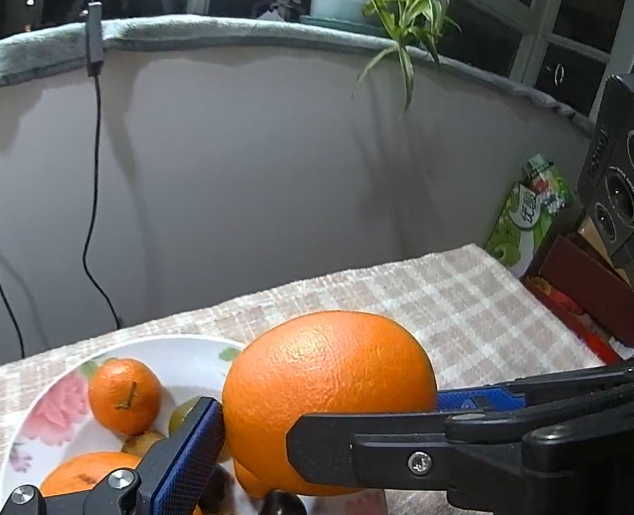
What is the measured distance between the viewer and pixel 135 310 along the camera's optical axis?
0.436 m

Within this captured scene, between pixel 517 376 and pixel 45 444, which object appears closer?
pixel 45 444

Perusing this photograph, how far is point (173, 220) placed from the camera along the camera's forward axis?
0.402 m

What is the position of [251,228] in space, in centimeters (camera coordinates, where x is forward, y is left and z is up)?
(46.4, 8.2, 3.7)

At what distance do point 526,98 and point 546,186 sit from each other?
187 millimetres

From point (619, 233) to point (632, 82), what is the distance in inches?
2.31

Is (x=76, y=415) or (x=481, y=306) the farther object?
(x=481, y=306)

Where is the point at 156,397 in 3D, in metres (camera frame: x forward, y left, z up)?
(0.157, 0.077, -0.063)

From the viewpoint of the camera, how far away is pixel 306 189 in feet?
1.555

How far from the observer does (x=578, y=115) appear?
68.4 centimetres

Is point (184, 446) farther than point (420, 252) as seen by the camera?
No

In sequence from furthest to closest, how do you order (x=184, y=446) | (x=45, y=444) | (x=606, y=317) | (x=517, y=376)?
(x=606, y=317) > (x=517, y=376) > (x=45, y=444) > (x=184, y=446)

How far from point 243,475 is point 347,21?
484mm

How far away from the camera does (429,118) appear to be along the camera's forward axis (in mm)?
503

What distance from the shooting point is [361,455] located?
7.4 centimetres

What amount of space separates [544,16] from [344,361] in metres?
2.163

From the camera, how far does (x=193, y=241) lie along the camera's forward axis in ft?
1.410

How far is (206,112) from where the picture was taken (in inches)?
13.83

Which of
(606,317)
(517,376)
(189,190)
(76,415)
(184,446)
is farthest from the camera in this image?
(606,317)

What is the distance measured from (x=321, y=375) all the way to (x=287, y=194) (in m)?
0.381

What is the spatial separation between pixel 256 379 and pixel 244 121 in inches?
13.15

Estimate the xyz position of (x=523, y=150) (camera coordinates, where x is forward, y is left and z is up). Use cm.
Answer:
(66.2, -41.3, 23.0)

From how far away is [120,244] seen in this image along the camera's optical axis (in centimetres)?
38.0
